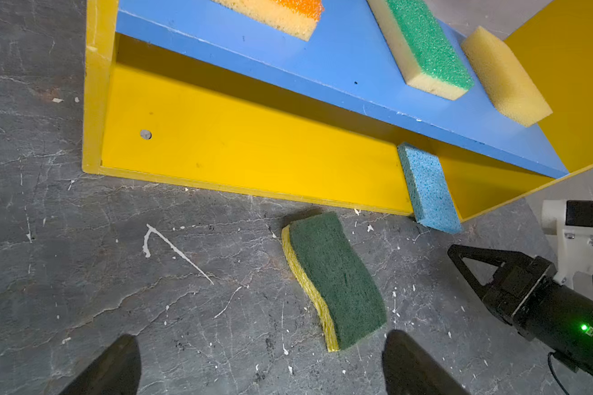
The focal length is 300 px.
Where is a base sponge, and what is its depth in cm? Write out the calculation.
Pixel: (430, 189)
Endpoints: (412, 145), (441, 231)
Size in the image = √((441 − 412)² + (231 − 145)²) = 91 px
Real size ≈ 12.3 cm
Depth = focal length × real size / size in the image = 300 × 12.3 / 91 = 40.5 cm
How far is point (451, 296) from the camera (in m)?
0.38
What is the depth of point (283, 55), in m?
0.18
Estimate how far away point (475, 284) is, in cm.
33.7
